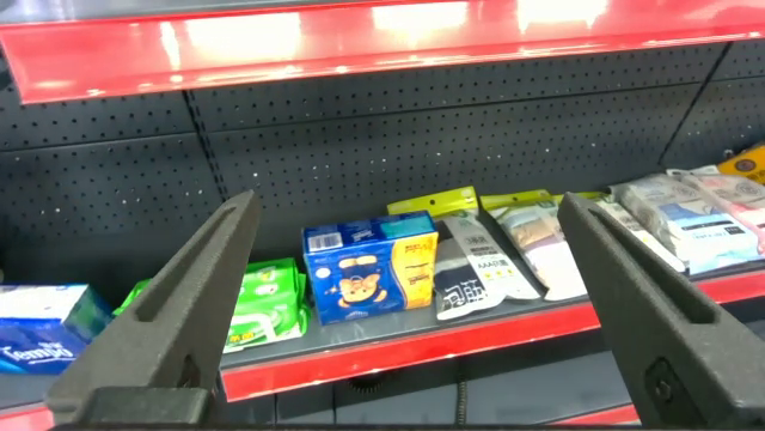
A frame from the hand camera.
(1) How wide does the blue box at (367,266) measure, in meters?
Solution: 0.155
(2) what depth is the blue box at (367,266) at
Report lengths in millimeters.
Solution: 478
